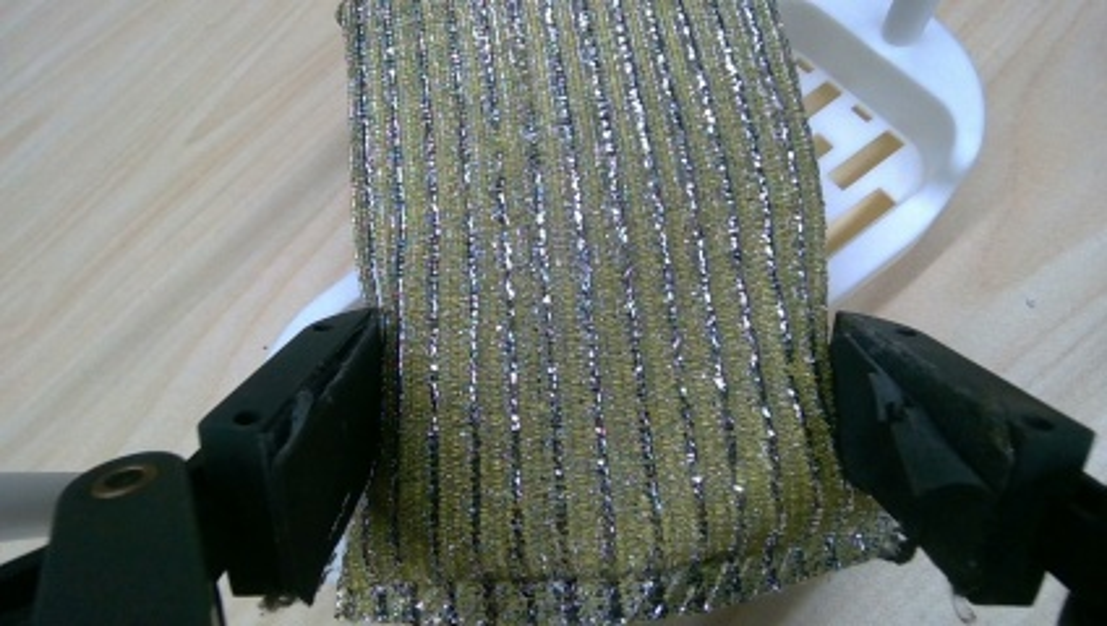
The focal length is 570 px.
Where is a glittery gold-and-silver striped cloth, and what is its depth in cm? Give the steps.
Pixel: (609, 489)
Edge pixels: (387, 311), (823, 311)
Size in pixels = 823 − 387 = 436 px
Real size ≈ 7.0 cm
Distance = focal length × real size / size in pixels = 570 × 7.0 / 436 = 9.2 cm
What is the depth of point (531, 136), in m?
0.097
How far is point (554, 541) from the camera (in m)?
0.083
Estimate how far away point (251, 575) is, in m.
0.064
